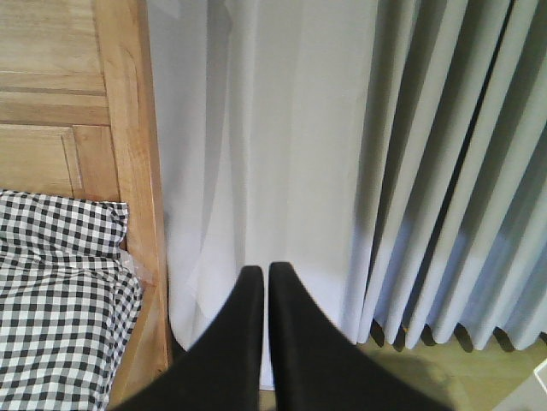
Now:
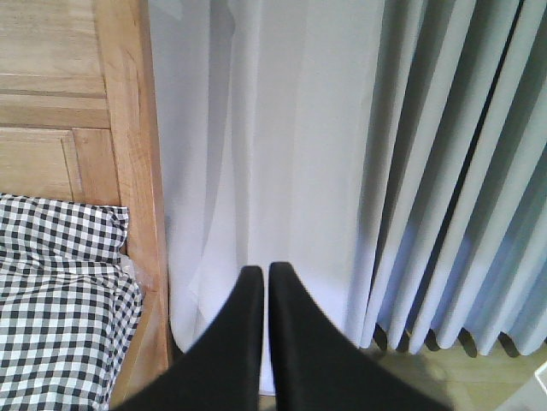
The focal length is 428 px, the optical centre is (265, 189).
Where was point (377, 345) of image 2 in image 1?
[374, 340]
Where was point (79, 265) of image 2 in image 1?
[79, 259]
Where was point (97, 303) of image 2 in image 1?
[97, 296]
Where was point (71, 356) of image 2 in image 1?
[72, 348]
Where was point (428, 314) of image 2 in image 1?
[424, 310]
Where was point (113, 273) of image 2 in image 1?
[113, 268]
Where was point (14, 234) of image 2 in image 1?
[15, 229]
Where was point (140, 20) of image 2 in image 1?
[139, 19]
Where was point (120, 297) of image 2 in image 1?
[120, 291]
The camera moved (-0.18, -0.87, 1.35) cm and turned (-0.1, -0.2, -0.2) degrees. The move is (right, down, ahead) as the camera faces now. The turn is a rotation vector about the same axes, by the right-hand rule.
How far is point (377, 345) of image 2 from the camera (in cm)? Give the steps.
In image 1: (374, 340)
Lens distortion: small
Without the rotation = (374, 340) rotated by (0.1, 0.2, 0.2) degrees = (375, 340)
Shift in y = 340 - 345 = -5 px, too small to triangulate
Estimated depth: about 128.6 cm
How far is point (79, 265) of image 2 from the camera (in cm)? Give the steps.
In image 1: (79, 259)
Lens distortion: small
Without the rotation = (79, 259) rotated by (0.1, 0.2, 0.2) degrees = (81, 257)
Shift in y = 257 - 265 = -8 px, too small to triangulate
Estimated depth: about 72.4 cm
